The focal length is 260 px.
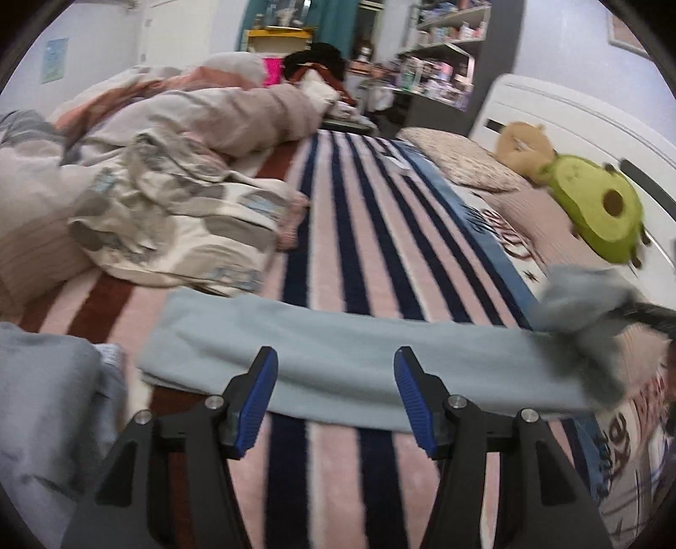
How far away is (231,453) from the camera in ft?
0.20

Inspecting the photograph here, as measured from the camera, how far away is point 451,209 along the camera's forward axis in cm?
57.8

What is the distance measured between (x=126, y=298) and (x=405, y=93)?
1.54m

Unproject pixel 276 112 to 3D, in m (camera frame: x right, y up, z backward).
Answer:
(-0.152, 0.439, -0.541)

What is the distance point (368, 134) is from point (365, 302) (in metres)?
1.75

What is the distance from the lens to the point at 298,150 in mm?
724

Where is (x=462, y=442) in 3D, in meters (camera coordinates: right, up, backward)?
(0.035, -0.044, -0.056)

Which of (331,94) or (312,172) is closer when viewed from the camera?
(312,172)

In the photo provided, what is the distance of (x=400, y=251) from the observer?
40.3 centimetres

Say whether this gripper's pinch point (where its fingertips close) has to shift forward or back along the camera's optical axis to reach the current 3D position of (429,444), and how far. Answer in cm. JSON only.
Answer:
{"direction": "back", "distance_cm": 6.7}

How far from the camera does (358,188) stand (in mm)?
562

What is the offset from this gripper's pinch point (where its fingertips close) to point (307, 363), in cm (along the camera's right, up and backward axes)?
(-2.4, -3.3, -8.3)

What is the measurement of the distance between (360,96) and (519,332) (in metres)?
2.86

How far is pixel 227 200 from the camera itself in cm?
31.7

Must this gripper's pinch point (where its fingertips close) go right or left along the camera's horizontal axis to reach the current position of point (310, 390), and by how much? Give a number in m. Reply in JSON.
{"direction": "left", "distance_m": 0.022}

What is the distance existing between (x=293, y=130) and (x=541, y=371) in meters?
0.83

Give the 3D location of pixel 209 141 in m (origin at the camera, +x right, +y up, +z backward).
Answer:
(-0.263, 0.297, -0.431)

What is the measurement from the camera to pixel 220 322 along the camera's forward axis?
21.8cm

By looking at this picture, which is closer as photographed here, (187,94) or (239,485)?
(239,485)

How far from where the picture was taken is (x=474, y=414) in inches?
2.60

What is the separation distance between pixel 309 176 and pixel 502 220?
0.53m

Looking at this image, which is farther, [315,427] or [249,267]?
[249,267]

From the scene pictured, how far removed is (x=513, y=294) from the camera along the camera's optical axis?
0.37 m

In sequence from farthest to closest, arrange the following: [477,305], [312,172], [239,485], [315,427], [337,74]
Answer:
[337,74] > [312,172] > [477,305] > [315,427] > [239,485]

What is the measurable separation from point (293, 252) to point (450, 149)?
0.90m

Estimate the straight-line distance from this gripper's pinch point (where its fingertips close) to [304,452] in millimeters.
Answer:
104

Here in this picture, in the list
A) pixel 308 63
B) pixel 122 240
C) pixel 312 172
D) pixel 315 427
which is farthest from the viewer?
pixel 308 63
